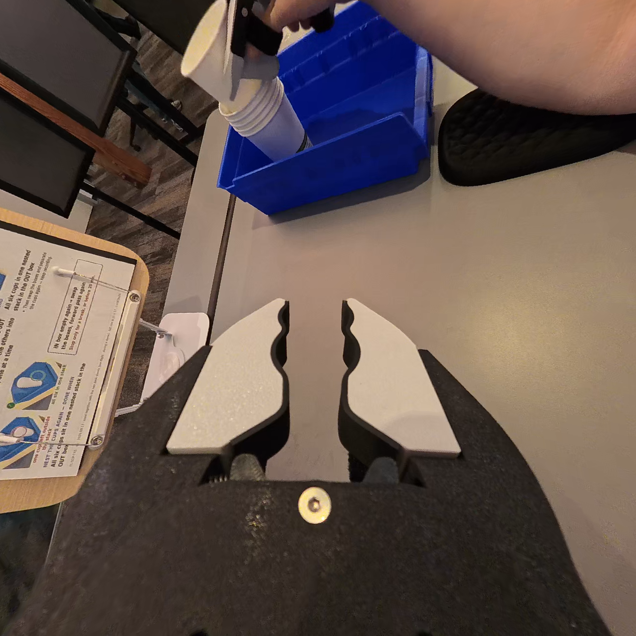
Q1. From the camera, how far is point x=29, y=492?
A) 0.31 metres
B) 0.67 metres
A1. A) 0.31 metres

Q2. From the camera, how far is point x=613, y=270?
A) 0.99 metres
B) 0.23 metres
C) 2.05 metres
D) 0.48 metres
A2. B) 0.23 metres

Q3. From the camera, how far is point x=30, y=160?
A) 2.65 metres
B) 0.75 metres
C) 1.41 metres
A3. B) 0.75 metres

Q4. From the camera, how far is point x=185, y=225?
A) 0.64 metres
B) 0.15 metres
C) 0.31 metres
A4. A) 0.64 metres

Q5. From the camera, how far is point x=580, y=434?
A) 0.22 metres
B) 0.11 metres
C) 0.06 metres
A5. A) 0.22 metres

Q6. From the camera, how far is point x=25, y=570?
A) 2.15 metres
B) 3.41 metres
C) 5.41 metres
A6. A) 2.15 metres

